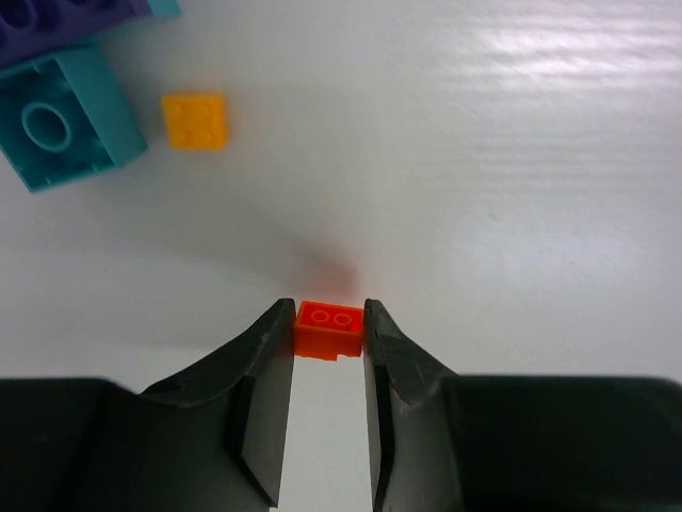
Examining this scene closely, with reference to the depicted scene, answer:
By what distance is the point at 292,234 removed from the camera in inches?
6.20

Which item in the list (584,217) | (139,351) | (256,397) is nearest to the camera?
(256,397)

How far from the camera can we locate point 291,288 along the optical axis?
17.0 cm

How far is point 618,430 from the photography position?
0.102 feet

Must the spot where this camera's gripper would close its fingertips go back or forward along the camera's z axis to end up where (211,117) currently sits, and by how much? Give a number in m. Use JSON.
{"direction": "back", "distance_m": 0.019}

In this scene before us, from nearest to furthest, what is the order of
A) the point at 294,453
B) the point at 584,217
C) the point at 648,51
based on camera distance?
the point at 648,51, the point at 584,217, the point at 294,453

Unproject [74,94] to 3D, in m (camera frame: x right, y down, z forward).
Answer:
(-0.080, -0.049, 0.121)

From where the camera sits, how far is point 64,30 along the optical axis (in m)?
0.10

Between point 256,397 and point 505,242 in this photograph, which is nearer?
point 256,397

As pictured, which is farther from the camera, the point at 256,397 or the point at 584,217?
the point at 584,217

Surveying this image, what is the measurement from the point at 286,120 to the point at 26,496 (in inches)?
4.90

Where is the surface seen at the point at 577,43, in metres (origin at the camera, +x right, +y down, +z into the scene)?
(0.069, -0.064, 0.121)

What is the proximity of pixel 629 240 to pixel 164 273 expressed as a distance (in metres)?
0.18

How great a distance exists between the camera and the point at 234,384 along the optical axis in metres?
0.07

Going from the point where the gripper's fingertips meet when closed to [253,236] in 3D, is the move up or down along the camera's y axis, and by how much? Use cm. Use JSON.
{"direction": "up", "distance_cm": 2.6}

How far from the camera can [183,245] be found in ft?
0.53

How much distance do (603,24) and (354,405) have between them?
0.577 feet

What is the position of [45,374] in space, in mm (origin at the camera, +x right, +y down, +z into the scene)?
(-151, 57, 208)

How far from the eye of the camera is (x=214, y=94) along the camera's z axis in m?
0.13

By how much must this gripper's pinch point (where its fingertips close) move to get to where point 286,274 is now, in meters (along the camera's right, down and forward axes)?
(-0.017, -0.011, 0.017)

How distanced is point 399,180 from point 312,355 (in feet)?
0.22

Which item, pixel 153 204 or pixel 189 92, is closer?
pixel 189 92

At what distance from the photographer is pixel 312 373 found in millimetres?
193

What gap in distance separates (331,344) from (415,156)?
0.07 metres

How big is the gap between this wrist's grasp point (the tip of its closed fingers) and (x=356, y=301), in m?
0.02

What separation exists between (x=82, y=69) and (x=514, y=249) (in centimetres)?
15.1

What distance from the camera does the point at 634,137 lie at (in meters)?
0.13
